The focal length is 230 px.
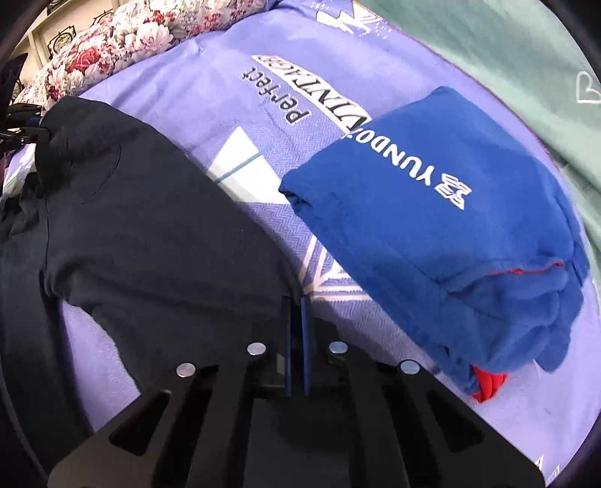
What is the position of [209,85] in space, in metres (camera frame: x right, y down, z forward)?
(-0.100, -0.179, 0.200)

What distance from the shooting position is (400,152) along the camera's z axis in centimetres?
11.9

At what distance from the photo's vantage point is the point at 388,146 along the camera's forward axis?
0.402 feet

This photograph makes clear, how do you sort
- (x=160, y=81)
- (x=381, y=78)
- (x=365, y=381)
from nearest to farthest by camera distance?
(x=365, y=381) → (x=381, y=78) → (x=160, y=81)

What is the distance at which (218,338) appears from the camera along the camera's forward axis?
124mm

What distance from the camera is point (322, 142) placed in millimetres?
160

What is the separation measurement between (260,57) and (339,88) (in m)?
0.11

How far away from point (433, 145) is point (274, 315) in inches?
5.52

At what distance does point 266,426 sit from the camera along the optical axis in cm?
9.8

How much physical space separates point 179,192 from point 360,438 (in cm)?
18.0

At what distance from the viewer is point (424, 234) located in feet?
0.33

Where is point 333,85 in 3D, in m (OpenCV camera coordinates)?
(0.035, -0.155, 0.182)

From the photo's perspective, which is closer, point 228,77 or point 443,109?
point 443,109

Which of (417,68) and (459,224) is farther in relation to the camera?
(417,68)

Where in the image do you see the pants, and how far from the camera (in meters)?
(131, 225), 0.149 meters

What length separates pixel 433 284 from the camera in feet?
0.31

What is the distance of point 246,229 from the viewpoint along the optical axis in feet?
0.48

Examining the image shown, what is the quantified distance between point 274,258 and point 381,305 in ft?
0.23
